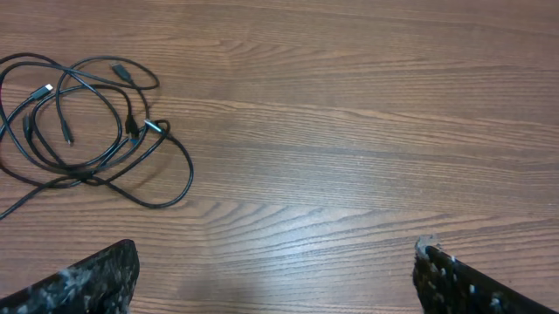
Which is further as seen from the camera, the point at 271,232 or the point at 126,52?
the point at 126,52

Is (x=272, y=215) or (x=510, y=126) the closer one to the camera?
(x=272, y=215)

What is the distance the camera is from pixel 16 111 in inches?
16.05

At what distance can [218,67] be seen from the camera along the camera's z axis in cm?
46.9

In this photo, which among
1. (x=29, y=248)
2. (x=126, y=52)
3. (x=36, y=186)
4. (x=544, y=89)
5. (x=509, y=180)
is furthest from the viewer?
(x=544, y=89)

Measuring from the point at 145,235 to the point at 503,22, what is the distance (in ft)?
2.470

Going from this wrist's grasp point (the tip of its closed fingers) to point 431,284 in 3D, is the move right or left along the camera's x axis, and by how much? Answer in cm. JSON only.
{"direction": "right", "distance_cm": 4.7}

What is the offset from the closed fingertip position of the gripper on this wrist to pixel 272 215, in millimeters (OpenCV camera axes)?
(-10, 44, 287)

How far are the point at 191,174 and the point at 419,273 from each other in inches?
13.58

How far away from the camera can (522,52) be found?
535 millimetres

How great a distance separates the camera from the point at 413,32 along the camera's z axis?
534mm

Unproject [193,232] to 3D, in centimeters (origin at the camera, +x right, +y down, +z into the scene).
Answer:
(-11.2, 9.7, 36.6)

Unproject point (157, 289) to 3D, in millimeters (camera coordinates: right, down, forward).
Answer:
(-147, 158, 338)

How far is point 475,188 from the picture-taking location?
1.379 ft

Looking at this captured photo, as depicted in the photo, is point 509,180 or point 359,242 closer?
point 359,242

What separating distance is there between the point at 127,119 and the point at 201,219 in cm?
18.9

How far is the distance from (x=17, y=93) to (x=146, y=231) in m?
0.300

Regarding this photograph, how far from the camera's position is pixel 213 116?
17.02 inches

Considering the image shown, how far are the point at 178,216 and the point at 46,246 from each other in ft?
0.523

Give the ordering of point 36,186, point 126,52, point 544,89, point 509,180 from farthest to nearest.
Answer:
1. point 544,89
2. point 126,52
3. point 509,180
4. point 36,186

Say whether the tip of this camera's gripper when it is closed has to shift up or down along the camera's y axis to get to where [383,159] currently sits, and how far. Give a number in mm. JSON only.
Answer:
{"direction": "up", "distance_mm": 32}

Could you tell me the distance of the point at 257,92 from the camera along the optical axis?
1.494ft

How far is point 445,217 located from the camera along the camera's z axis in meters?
0.400

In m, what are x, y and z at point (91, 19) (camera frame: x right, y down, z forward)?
(-0.329, -0.241, 0.489)

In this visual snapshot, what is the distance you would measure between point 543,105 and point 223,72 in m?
0.556

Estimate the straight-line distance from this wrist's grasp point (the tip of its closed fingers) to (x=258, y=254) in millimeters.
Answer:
283

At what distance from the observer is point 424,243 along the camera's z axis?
38.4cm
